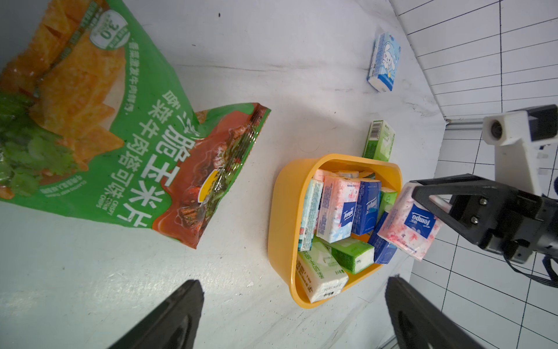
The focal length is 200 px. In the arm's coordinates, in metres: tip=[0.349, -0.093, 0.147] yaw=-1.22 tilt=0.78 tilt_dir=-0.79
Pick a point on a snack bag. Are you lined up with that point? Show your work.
Snack bag: at (111, 153)
Spot straight below the gripper: (207, 220)
Offset right in the picture ≈ -0.057 m
Offset up in the picture ≈ 0.059 m
Picture right, in the arm's axes = (cos(yaw), sin(yaw)) = (cos(-1.22), sin(-1.22)) = (0.344, -0.939)
Picture up, in the arm's axes = (-sin(yaw), cos(yaw)) = (0.939, 0.344)
Move = offset right × picture right + offset up × picture up = -0.057 × (0.344, -0.939) + 0.059 × (0.939, 0.344) = (0.036, 0.074) m
Target = tip + move = (0.349, -0.093) + (0.036, 0.074) = (0.385, -0.019) m
Distance to move = √(0.036² + 0.074²) = 0.082 m
Lined up (within 0.02 m)? 0.082 ≥ 0.02, so no
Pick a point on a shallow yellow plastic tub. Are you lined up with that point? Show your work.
Shallow yellow plastic tub: at (295, 175)
Spot straight below the gripper: (207, 220)
Offset right in the picture ≈ 0.084 m
Offset up in the picture ≈ 0.032 m
Picture right, in the arm's axes = (cos(yaw), sin(yaw)) = (cos(-1.22), sin(-1.22)) = (0.344, -0.939)
Picture up, in the arm's axes = (-sin(yaw), cos(yaw)) = (0.939, 0.344)
Move = offset right × picture right + offset up × picture up = 0.084 × (0.344, -0.939) + 0.032 × (0.939, 0.344) = (0.059, -0.068) m
Target = tip + move = (0.349, -0.093) + (0.059, -0.068) = (0.408, -0.161) m
Distance to move = √(0.059² + (-0.068)²) = 0.090 m
Lined up (within 0.02 m)? 0.090 ≥ 0.02, so no
